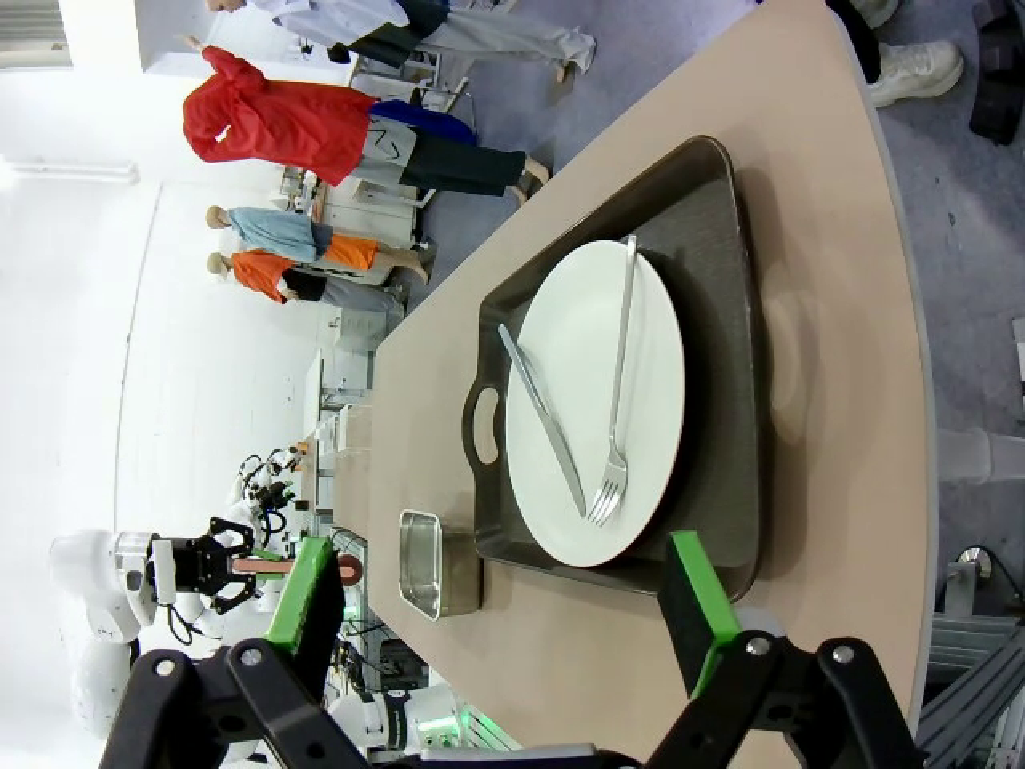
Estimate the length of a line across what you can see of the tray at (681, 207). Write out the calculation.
True size: about 29.5 cm
Edge pixels: (611, 197), (618, 587)
Size in pixels = sqrt((618 - 611)^2 + (587 - 197)^2) = 390 px
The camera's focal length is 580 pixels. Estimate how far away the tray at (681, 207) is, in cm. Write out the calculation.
Distance from the camera = focal length * true size / size in pixels = 580 * 29.5 / 390 = 43.9 cm
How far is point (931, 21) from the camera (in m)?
0.857
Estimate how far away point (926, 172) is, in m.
0.944
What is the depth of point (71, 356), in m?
3.422
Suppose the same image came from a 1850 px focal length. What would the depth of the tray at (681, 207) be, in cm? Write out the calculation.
Distance from the camera = focal length * true size / size in pixels = 1850 * 29.5 / 390 = 139.9 cm
